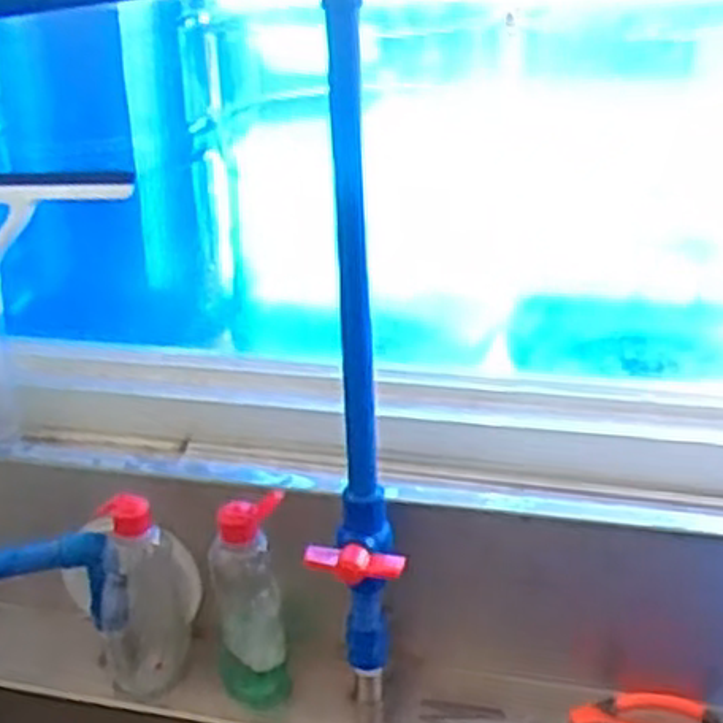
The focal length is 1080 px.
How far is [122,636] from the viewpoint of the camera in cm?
81.8

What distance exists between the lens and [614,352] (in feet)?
3.249

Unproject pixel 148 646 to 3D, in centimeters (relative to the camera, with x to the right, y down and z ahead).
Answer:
(-15.9, 21.2, 79.9)

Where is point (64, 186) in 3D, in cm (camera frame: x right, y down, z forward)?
(-24.3, -14.3, 86.9)

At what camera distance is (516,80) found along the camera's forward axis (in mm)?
926

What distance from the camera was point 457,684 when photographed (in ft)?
2.818

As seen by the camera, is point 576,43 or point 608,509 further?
point 576,43

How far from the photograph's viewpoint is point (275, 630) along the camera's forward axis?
0.781m

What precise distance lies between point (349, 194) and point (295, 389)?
1.041 ft

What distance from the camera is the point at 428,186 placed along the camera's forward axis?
0.985 metres

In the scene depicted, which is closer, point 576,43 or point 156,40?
point 576,43

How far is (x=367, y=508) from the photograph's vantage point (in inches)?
28.56

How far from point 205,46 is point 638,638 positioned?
2.052 feet

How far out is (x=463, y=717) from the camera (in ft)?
2.594

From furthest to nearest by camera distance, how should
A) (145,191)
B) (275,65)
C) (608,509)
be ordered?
(145,191)
(275,65)
(608,509)

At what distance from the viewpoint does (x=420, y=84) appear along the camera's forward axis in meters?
0.927

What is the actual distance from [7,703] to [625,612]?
523mm

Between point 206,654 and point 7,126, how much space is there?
1.783 feet

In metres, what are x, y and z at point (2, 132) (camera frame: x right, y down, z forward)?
(-0.349, -0.223, 1.030)

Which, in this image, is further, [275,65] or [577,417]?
[275,65]

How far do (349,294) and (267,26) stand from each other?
457mm

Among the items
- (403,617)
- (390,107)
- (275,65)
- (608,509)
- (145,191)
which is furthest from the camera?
(145,191)

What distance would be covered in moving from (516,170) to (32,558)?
0.532 m
